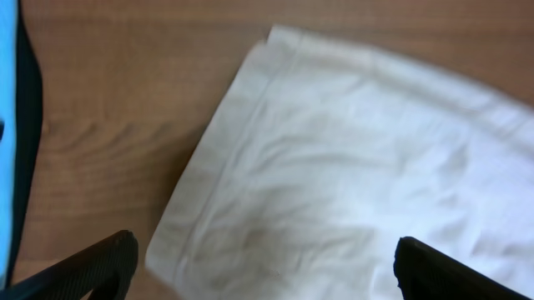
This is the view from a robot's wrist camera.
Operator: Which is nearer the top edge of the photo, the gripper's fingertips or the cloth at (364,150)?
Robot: The cloth at (364,150)
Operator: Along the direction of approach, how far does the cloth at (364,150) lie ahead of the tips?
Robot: Approximately 156 mm
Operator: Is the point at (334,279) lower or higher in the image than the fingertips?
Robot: Lower
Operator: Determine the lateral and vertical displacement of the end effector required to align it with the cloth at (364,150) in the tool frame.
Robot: 90 mm to the right and 38 mm down
